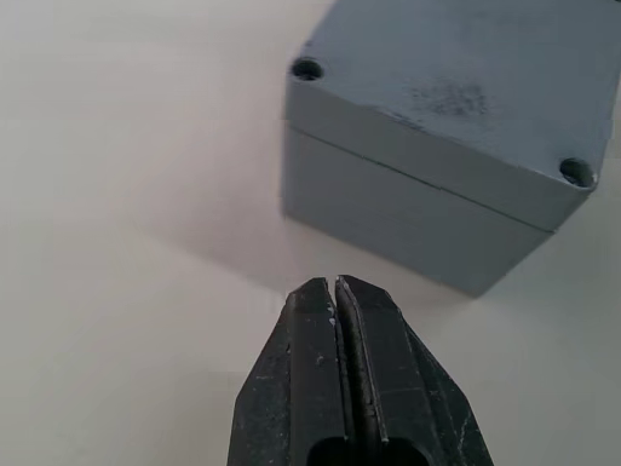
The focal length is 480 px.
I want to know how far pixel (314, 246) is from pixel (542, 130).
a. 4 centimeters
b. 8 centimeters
b

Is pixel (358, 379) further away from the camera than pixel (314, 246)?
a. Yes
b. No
b

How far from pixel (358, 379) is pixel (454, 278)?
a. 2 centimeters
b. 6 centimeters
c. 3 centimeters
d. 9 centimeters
d

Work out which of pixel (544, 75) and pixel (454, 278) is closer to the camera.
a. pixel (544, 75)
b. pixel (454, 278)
a

